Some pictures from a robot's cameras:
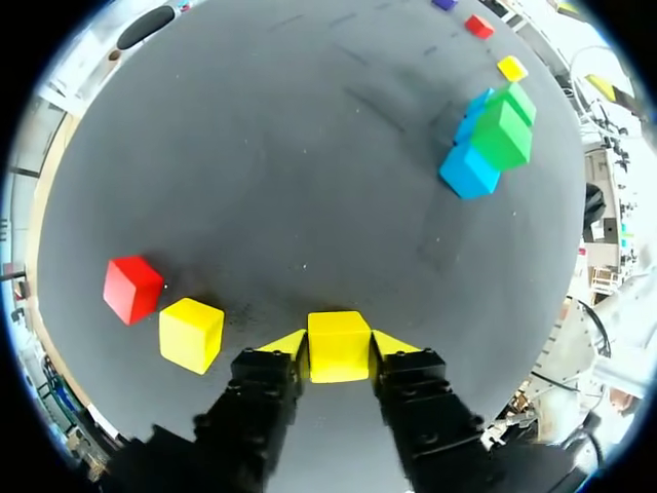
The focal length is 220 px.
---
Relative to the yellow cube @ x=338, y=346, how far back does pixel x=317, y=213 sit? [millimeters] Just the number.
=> 23
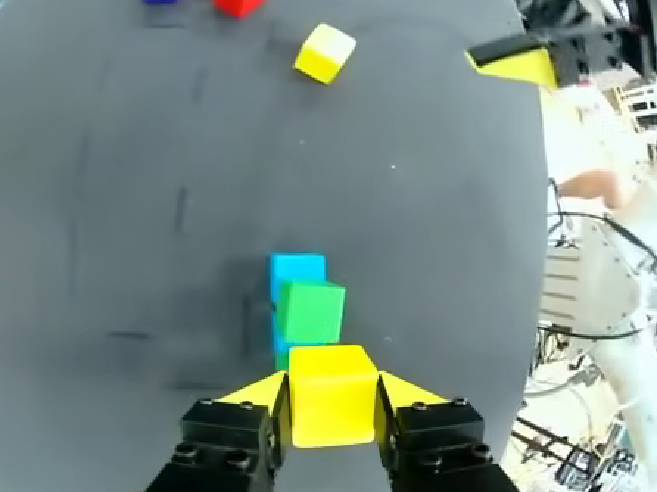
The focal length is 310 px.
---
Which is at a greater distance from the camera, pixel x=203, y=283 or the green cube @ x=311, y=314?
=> pixel x=203, y=283
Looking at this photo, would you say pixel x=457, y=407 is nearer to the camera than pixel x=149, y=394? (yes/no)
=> yes
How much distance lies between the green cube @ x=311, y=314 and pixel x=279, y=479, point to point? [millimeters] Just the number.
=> 176
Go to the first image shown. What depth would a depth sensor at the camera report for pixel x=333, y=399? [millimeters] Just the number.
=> 129
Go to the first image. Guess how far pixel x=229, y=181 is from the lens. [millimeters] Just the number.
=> 112
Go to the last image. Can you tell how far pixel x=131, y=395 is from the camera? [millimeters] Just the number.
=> 173
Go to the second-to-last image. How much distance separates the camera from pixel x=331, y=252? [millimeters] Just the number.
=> 124
